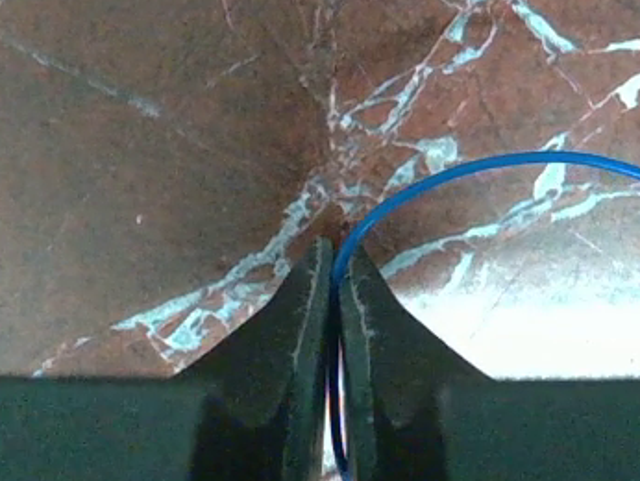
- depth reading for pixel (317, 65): 0.14 m.
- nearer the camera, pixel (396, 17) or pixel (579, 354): Pixel (396, 17).
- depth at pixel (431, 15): 0.13 m.
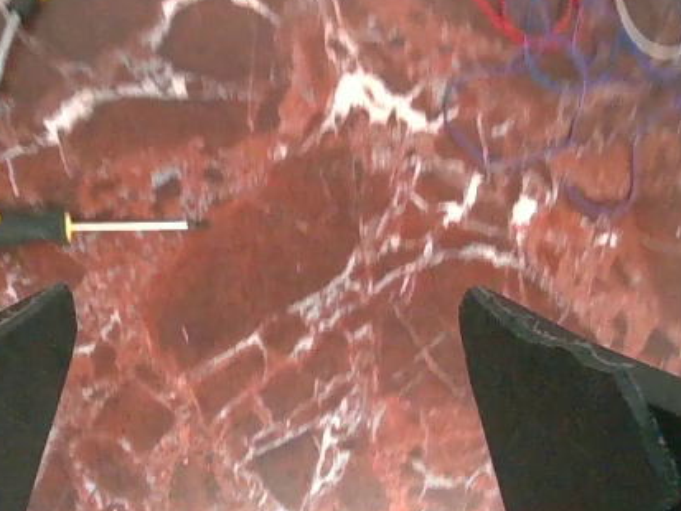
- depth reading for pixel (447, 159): 0.42 m.
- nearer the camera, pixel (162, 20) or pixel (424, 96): Pixel (162, 20).
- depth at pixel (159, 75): 0.36 m.
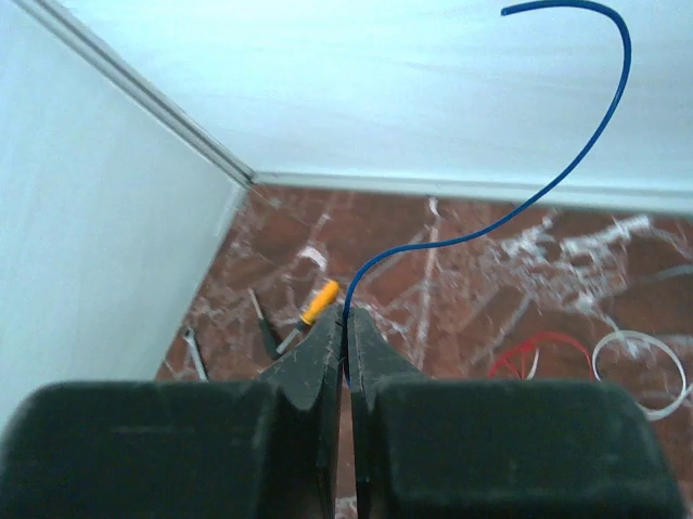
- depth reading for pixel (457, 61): 0.39 m.
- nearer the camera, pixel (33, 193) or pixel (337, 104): Pixel (337, 104).
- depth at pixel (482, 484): 0.03 m.
